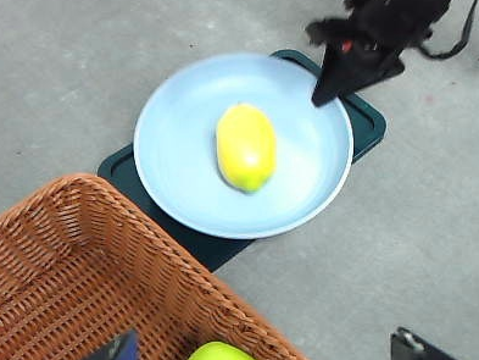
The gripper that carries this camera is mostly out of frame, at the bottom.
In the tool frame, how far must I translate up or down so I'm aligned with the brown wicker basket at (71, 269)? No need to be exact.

down: 13 cm

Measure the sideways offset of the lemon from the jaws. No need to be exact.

left: 2 cm

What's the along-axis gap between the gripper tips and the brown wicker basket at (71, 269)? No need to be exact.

~33 cm

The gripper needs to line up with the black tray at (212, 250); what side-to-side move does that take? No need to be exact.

left: 5 cm

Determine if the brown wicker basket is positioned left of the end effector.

yes

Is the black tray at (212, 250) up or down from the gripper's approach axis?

down

